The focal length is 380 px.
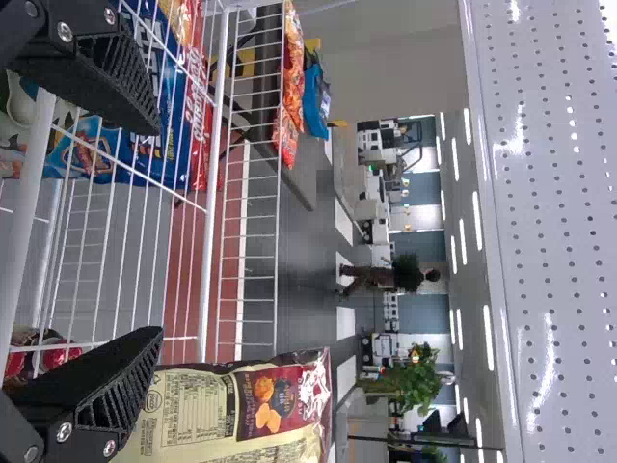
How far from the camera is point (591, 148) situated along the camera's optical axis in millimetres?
418

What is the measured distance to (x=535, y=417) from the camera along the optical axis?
368 millimetres

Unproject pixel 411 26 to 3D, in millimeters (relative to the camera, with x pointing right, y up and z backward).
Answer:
(474, 980, -1818)

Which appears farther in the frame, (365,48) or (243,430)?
(365,48)

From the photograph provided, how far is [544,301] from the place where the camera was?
39.2cm

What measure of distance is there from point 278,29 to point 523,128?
1.138m

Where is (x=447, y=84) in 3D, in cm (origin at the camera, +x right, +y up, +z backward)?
(77.2, 83.1, -216.3)

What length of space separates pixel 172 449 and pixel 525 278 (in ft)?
1.238

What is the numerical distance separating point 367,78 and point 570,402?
2.042 meters

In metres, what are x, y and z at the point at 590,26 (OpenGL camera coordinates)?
(0.331, 0.243, -0.450)

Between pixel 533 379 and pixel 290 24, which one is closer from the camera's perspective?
pixel 533 379

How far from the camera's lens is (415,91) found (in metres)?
2.229

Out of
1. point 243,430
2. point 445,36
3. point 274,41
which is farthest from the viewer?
point 445,36

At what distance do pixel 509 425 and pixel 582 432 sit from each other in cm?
6.3

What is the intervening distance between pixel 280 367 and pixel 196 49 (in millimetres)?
432

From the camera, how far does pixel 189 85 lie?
1.665 feet

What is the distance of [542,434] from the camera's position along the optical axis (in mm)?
363

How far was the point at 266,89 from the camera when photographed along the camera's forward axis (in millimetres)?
1267

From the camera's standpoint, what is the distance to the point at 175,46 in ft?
1.615

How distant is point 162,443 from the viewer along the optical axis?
308 mm

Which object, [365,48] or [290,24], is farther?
[365,48]

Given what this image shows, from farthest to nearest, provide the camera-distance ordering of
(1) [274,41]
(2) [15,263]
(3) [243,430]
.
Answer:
1. (1) [274,41]
2. (3) [243,430]
3. (2) [15,263]
